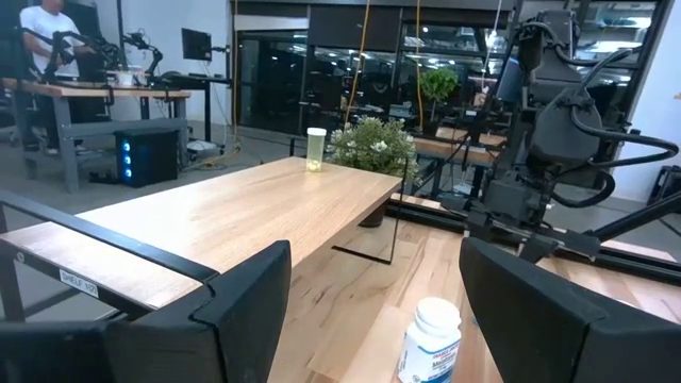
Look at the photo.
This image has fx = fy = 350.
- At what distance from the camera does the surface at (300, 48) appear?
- Maybe 168.0 inches.
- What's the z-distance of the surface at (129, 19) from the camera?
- 155.5 inches or so.
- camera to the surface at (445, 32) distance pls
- The surface at (445, 32) sits about 158.4 inches away.
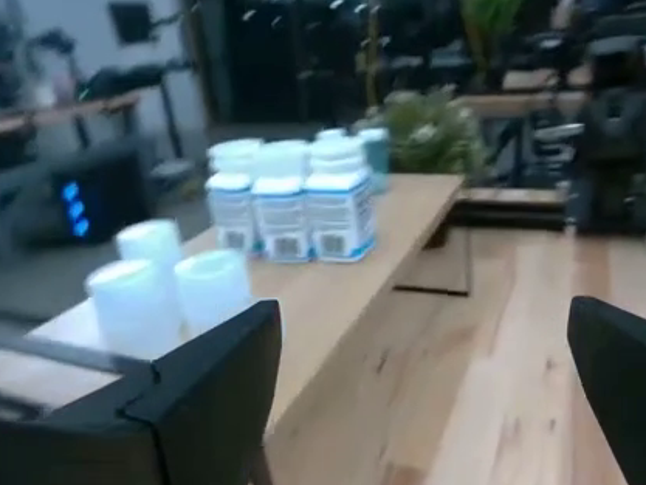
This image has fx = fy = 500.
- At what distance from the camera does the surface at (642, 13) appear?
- Maybe 20.0 inches.
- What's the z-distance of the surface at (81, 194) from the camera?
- 124.3 inches or so.
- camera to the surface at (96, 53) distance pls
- The surface at (96, 53) sits about 152.1 inches away.
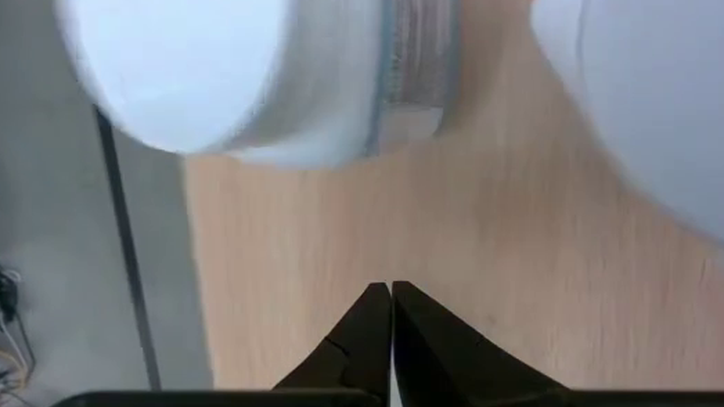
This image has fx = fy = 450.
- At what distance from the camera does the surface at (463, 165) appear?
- Maybe 5.0 inches.
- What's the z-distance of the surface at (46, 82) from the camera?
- 63.3 inches or so.
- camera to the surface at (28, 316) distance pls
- The surface at (28, 316) sits about 82.3 inches away.
